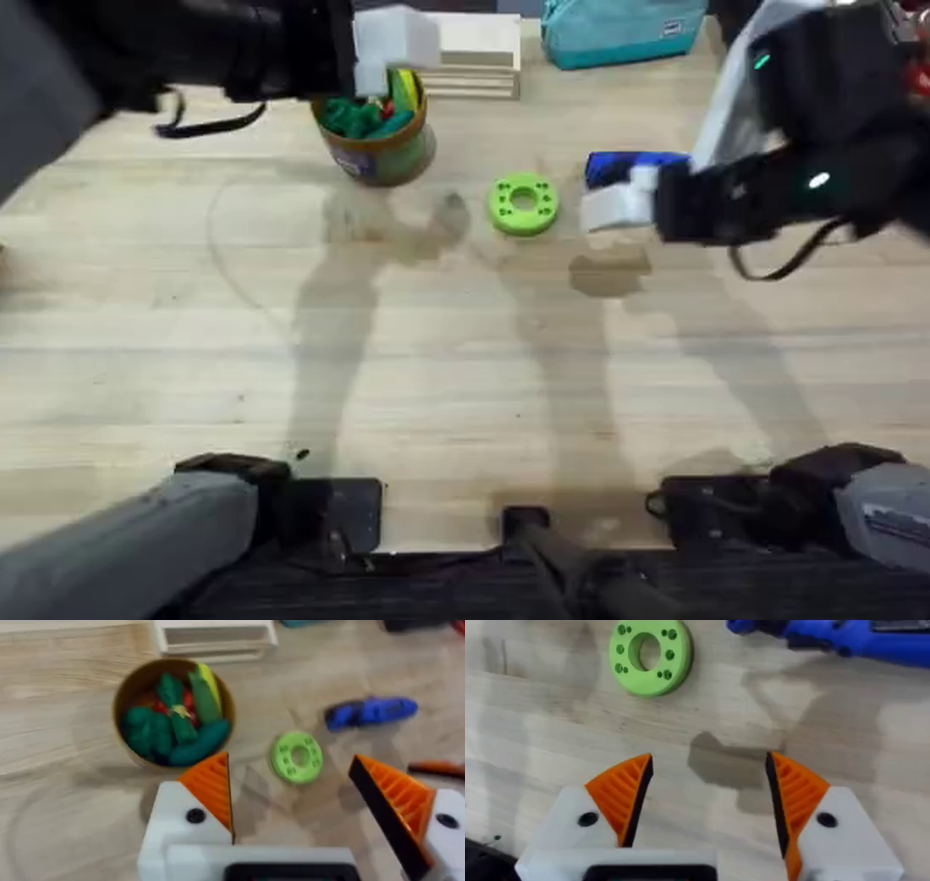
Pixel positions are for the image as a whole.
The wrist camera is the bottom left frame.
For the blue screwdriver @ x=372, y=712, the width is 5 centimeters.
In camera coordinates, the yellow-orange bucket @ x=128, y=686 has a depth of 30 centimeters.
